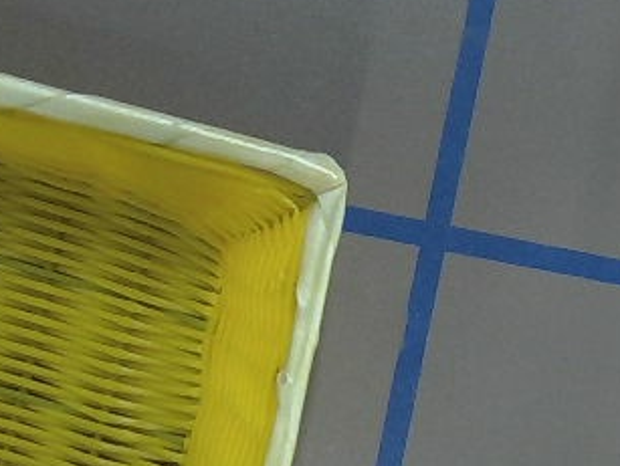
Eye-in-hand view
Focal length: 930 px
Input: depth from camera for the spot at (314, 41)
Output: 36.0 centimetres.
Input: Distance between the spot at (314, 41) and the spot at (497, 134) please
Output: Around 7.8 centimetres.
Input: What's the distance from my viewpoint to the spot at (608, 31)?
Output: 35.8 centimetres.
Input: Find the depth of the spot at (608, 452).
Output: 35.2 centimetres, roughly.
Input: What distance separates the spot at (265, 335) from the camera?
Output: It's roughly 29.7 centimetres from the lens.
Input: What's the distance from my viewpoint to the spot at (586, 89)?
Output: About 35.7 centimetres.
